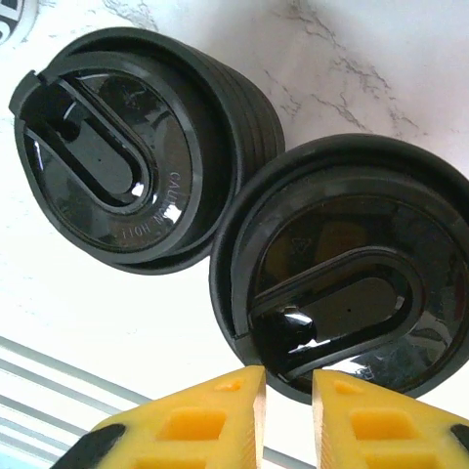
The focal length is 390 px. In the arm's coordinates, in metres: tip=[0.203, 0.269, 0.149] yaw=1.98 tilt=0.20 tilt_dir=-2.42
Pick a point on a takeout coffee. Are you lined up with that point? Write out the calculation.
Takeout coffee: pixel (356, 283)
Where the gripper would land: (293, 354)
Offset right in the picture ≈ 0.017 m
Offset up in the picture ≈ 0.021 m
Picture right, in the arm's axes = (cos(yaw), sin(yaw)) = (cos(1.98), sin(1.98)) = (-0.398, 0.917)
Picture up, in the arm's axes = (-sin(yaw), cos(yaw)) = (-0.917, -0.398)
Move = offset right × picture right + offset up × picture up = 0.017 × (-0.398, 0.917) + 0.021 × (-0.917, -0.398) = (-0.026, 0.007) m
Goal = tip + move = (0.203, 0.269) + (-0.026, 0.007) = (0.177, 0.276) m
Length of the move = √((-0.026)² + 0.007²) = 0.027 m
Lined up (within 0.02 m)? 0.027 ≥ 0.02, so no
